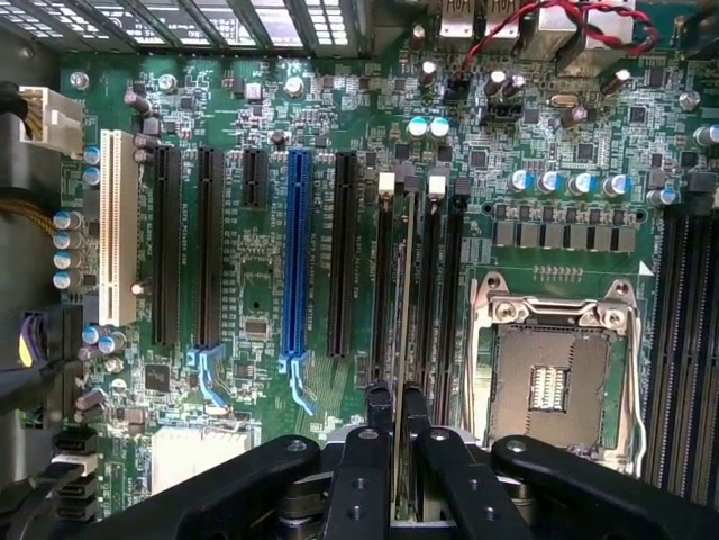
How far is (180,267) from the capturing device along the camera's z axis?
205 mm

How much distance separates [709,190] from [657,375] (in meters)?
0.081

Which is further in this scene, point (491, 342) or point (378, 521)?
point (491, 342)

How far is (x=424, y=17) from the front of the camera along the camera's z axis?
0.606 ft

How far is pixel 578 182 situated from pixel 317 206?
0.112 metres

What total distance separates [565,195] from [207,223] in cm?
15.8

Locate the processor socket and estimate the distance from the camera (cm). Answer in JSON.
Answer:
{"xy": [549, 370], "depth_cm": 19.6}

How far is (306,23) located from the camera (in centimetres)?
16.4

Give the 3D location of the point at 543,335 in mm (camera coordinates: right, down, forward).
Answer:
(82, 27, 195)

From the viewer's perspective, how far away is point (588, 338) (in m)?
0.194

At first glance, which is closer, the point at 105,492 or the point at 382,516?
the point at 382,516

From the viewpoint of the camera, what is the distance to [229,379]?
8.21 inches

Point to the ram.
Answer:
[404,293]

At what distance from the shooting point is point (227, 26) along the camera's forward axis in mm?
176

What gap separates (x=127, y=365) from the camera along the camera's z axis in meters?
0.212

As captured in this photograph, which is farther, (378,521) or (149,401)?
(149,401)

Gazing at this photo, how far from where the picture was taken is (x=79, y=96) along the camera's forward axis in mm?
202

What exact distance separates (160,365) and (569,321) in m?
0.189

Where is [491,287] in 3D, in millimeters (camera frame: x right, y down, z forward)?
(59, 5, 197)
